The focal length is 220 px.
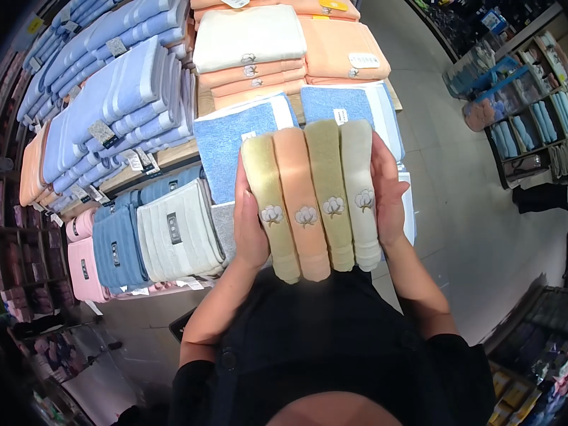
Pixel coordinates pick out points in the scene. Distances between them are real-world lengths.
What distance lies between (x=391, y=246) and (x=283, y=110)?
29.1cm

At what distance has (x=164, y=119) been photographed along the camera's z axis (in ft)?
0.943

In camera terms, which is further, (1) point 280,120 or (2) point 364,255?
(1) point 280,120

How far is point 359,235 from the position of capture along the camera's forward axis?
24.4 cm

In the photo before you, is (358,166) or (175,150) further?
(175,150)

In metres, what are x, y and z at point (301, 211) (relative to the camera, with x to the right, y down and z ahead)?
(0.019, -0.001, 0.238)

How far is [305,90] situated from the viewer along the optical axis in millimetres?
362

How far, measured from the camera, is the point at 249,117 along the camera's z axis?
0.360 m

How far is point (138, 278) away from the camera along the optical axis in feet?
1.247

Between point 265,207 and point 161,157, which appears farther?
point 161,157

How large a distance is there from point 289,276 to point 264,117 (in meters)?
0.271

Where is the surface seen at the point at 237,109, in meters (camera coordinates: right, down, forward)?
(-0.089, -0.191, 0.368)

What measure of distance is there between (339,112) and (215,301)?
14.82 inches

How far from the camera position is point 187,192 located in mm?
403

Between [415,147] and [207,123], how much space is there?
5.528 ft

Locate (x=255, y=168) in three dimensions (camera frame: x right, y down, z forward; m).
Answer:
(-0.029, -0.045, 0.221)

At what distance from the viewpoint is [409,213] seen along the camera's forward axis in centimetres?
38.9

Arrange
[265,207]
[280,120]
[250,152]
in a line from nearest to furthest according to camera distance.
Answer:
1. [250,152]
2. [265,207]
3. [280,120]

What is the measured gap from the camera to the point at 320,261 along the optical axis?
0.257 m

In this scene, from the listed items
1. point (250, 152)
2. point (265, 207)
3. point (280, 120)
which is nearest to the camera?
point (250, 152)

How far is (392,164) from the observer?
0.735 feet

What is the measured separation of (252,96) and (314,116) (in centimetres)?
12.6

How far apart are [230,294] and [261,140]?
206mm
